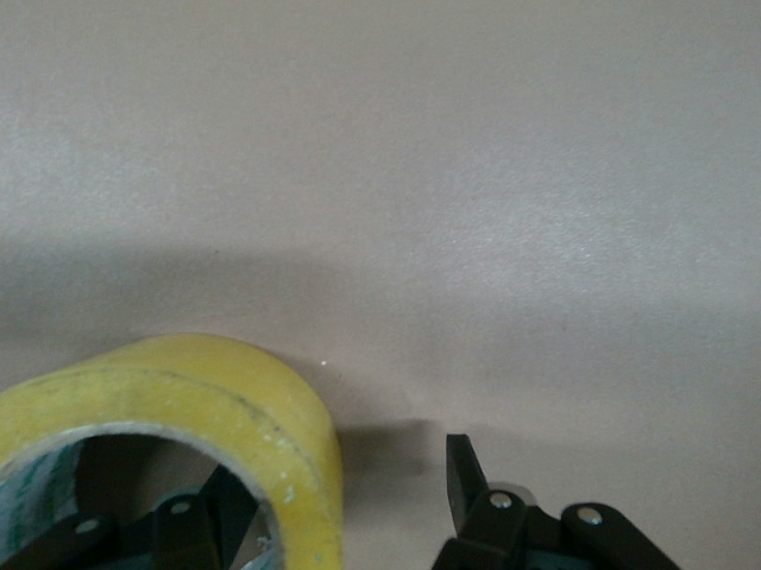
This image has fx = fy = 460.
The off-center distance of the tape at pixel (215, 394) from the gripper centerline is 3.1 centimeters left.
